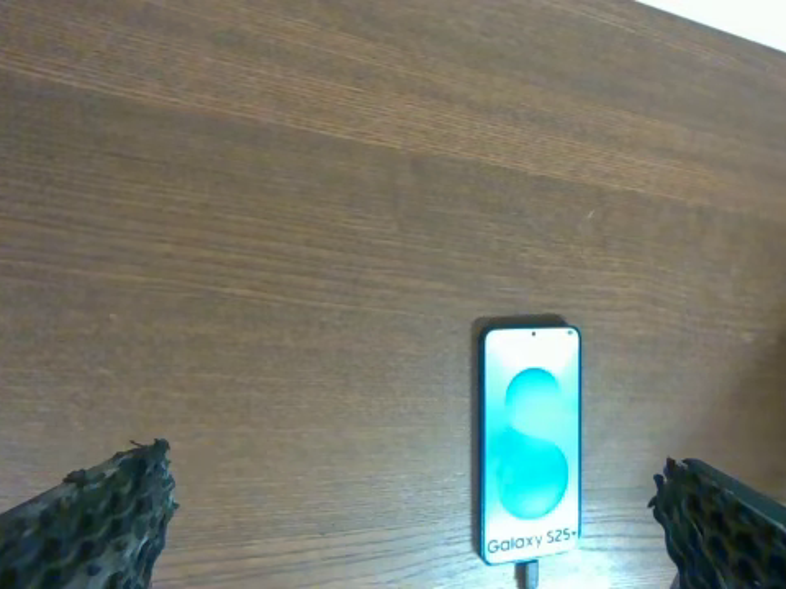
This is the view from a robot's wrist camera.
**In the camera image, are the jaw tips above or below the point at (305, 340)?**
In the camera image, the jaw tips are below the point at (305, 340).

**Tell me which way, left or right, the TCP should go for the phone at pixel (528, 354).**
My answer: right.

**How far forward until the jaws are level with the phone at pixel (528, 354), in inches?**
Roughly 9.2 inches ahead of the tips.

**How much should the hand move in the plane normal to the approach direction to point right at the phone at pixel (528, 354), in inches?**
Go 2.7 inches to the right and 4.8 inches down.

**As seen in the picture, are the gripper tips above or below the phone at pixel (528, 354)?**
In the picture, the gripper tips are below the phone at pixel (528, 354).

